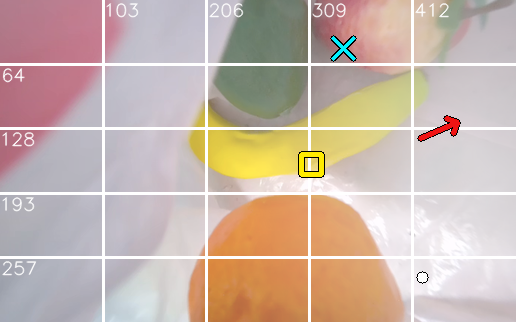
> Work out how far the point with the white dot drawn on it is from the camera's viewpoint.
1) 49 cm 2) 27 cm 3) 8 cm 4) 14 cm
4
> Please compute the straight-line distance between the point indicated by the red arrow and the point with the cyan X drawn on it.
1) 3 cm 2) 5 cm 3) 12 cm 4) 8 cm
4
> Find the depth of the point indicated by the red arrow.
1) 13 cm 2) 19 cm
1
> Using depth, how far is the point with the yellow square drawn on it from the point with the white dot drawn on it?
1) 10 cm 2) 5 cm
1
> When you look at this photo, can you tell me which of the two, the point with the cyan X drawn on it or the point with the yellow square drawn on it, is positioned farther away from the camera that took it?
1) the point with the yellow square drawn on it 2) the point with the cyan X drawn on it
1
